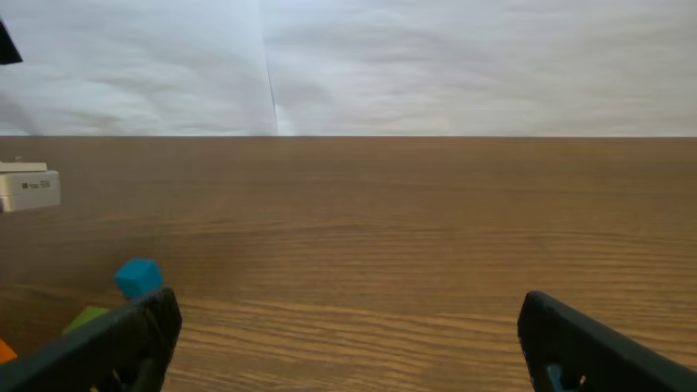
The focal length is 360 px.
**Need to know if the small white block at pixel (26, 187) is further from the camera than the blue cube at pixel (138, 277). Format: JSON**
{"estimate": false}

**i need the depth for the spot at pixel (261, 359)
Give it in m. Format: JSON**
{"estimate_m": 0.278}

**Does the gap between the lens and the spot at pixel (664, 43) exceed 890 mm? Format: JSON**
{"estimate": false}

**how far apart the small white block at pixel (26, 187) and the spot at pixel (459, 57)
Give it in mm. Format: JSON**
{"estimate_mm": 535}

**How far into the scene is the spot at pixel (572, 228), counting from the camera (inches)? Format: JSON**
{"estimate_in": 15.6}

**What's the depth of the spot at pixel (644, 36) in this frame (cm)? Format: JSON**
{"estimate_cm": 49.1}

